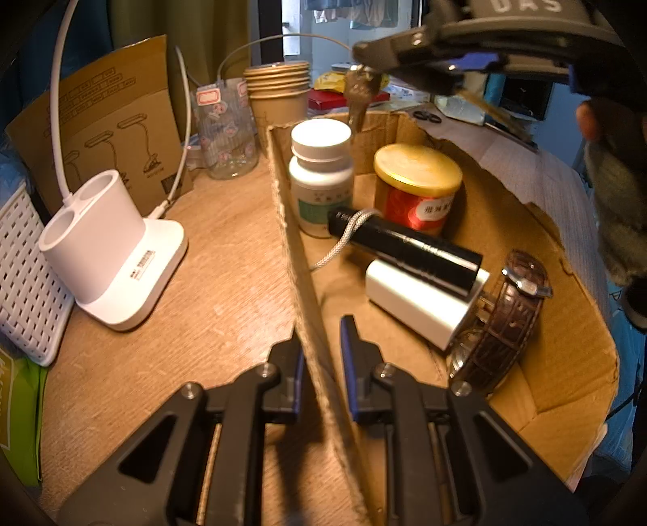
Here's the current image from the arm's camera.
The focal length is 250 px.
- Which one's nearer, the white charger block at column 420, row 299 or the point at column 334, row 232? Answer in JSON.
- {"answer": "white charger block at column 420, row 299"}
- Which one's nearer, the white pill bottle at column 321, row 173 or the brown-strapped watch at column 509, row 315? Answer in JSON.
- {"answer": "brown-strapped watch"}
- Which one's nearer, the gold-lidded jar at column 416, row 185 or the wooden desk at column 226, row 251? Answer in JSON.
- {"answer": "gold-lidded jar"}
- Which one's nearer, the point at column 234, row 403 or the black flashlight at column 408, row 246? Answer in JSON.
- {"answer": "point at column 234, row 403"}
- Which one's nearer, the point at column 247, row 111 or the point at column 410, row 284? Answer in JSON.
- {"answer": "point at column 410, row 284"}
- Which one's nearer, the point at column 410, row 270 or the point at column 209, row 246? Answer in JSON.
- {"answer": "point at column 410, row 270"}
